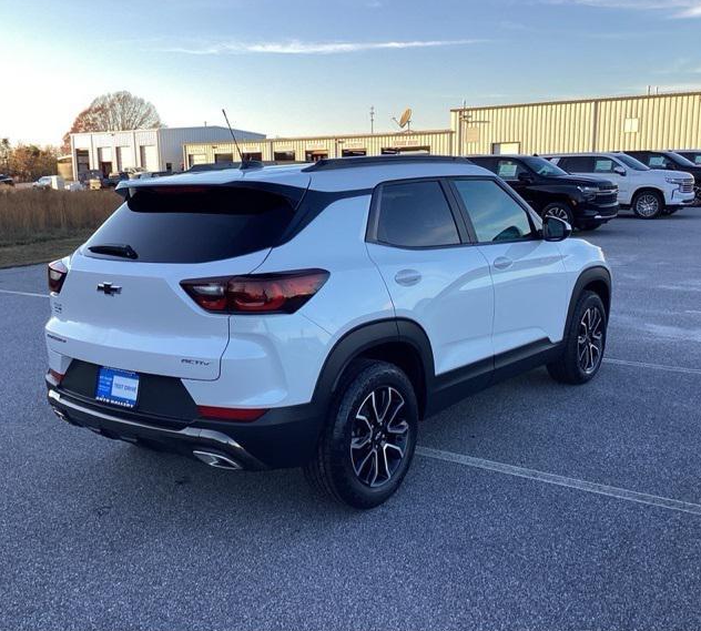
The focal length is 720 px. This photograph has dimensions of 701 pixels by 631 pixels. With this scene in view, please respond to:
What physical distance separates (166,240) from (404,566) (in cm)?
186

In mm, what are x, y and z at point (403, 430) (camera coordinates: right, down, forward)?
(282, 617, 3839)

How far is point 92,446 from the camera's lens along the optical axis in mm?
4567

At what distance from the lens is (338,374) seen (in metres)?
3.37

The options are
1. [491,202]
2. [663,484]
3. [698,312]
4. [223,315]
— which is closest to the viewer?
[223,315]

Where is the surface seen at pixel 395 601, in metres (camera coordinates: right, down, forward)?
(0.18, 1.16, 2.91)

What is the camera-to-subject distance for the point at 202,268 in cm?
319

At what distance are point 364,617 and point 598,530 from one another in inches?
51.0

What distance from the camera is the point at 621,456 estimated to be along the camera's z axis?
169 inches

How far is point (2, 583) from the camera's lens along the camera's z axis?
307 cm

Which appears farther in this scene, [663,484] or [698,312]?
[698,312]

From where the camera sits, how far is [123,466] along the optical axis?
169 inches

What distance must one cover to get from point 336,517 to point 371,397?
2.08 ft

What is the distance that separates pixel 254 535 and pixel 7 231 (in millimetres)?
16354

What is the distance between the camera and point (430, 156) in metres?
4.44

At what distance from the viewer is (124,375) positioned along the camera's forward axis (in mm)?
3415

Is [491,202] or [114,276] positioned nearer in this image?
[114,276]

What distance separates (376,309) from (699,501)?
6.43 feet

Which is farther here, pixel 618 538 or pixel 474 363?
pixel 474 363

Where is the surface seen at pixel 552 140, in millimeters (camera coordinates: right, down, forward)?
(10135, -8774, 35913)

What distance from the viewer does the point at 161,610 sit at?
2.88 meters

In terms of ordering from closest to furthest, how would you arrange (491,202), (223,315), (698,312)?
(223,315) < (491,202) < (698,312)

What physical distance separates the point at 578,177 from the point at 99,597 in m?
15.5
